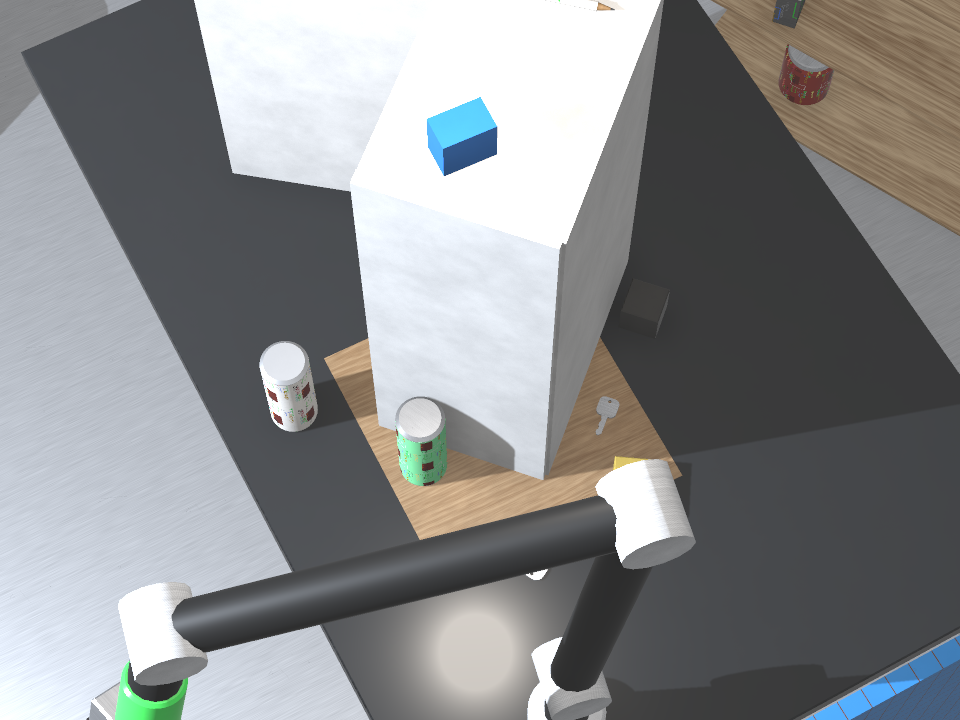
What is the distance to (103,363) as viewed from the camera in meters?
3.321

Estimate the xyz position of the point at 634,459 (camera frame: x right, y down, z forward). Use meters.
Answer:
(0.170, 0.109, 2.226)

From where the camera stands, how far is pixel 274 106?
2261 mm

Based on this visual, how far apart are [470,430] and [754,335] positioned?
1.201 ft

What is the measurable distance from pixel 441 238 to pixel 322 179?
600 millimetres

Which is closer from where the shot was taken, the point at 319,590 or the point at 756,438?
the point at 319,590

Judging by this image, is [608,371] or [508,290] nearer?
[508,290]

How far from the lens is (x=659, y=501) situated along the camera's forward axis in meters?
1.596

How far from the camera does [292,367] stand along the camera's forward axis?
2.165m

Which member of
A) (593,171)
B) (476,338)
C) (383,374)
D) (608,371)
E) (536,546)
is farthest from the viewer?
(608,371)

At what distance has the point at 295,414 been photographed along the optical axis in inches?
87.88

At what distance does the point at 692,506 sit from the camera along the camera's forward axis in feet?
7.349

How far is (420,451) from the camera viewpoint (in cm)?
215.5

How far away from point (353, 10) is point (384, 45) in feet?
0.206

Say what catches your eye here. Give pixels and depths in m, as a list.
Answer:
- can [421,440]: 2.131 m
- key [606,411]: 2.285 m

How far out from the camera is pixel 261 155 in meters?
2.366

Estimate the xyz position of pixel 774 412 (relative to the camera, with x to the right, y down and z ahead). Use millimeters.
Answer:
(333, 59, 2288)

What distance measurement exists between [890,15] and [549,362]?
1.562 m
